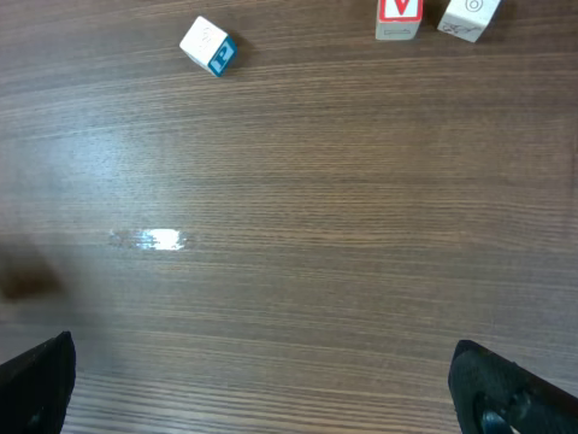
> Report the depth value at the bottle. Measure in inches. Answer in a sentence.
I can't spot any bottle.
> how far away is the spot at (550, 142) from the camera in this shot
Measure in inches. Answer in a sentence.
From the lens, the spot at (550, 142) is about 11.9 in away.
> Tell me the distance between the camera and the blue-marked cube. Measure in inches. Answer in a sentence.
Seen from the camera, the blue-marked cube lies at a depth of 12.2 in.
> Does the gap between the lens and the spot at (108, 47) exceed 8 in? (Y/N)
Y
